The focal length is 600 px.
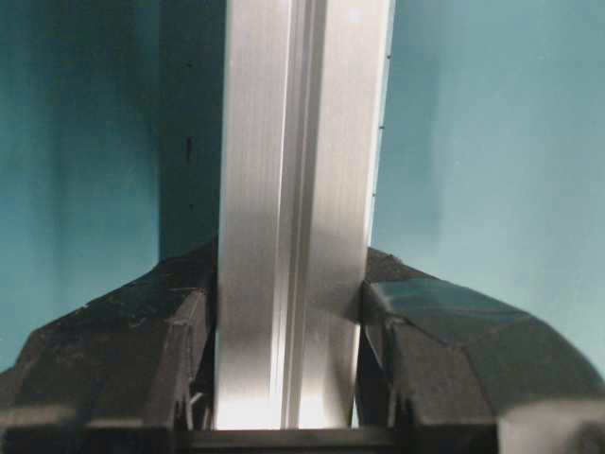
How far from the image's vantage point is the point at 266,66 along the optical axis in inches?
4.38

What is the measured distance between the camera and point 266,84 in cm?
11.2

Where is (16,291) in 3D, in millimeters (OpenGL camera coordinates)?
(-82, -20, -178)

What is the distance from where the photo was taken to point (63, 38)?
6.42 inches

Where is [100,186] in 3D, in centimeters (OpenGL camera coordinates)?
(-5.5, 1.0, -17.3)

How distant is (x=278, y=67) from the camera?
11.2 centimetres

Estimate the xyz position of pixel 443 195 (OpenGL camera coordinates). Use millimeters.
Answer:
(45, 8, -178)

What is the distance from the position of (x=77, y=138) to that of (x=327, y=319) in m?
0.095

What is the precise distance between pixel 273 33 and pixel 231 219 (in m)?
0.035

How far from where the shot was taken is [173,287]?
0.107 meters

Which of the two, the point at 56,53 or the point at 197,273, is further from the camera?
the point at 56,53

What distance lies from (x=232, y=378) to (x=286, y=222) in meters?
0.033

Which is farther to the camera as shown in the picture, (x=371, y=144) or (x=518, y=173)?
(x=518, y=173)

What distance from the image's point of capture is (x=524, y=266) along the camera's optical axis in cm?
18.3

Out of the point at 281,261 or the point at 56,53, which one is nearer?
the point at 281,261

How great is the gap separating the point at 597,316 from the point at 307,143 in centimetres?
12.6

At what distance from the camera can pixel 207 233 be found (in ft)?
0.582

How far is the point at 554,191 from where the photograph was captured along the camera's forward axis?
0.178m

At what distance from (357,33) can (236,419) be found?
0.259 ft

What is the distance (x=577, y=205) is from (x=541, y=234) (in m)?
0.013

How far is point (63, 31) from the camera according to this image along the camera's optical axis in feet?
0.534
